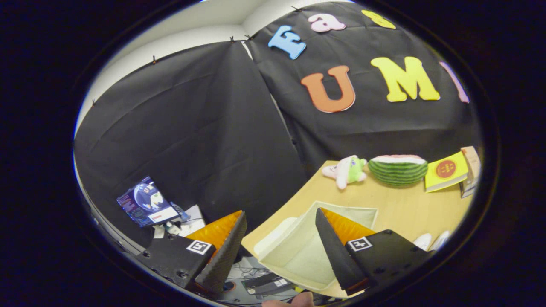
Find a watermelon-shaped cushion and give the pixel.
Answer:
[398,169]

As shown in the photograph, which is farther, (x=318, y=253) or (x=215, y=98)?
(x=215, y=98)

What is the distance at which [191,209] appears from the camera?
0.856 meters

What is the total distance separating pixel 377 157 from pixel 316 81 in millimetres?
621

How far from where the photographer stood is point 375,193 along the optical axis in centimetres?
46.9

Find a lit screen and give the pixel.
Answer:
(147, 202)

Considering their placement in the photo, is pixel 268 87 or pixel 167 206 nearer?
pixel 167 206

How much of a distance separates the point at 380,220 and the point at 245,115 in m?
1.005

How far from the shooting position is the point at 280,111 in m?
1.018

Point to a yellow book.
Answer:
(445,172)

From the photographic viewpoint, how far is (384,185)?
477 mm

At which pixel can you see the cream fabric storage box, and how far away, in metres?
(298, 251), 0.337 metres

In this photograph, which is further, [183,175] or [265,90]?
[265,90]

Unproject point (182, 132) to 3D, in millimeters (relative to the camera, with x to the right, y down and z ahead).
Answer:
(-622, -169, 741)

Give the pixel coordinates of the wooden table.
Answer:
(409, 204)

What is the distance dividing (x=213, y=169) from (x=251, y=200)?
38.3 cm

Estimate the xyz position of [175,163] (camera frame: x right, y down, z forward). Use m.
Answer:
(-0.695, 0.070, 0.751)

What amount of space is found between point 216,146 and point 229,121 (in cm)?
21.3

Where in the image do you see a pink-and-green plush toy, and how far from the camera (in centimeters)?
[347, 170], 59.0 centimeters

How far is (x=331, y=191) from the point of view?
62.4 centimetres

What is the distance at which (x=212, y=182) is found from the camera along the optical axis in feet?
2.945

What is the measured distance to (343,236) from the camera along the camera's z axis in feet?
0.250

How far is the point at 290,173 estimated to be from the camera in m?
1.087
